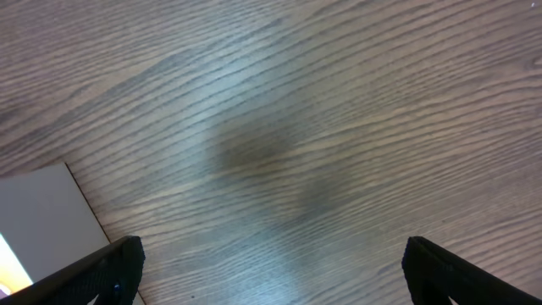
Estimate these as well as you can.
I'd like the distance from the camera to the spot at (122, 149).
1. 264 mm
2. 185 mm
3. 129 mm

1. 264 mm

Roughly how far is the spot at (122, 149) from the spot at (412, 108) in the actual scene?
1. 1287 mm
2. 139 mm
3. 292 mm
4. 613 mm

3. 292 mm

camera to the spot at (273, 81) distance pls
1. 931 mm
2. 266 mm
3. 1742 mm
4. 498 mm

2. 266 mm

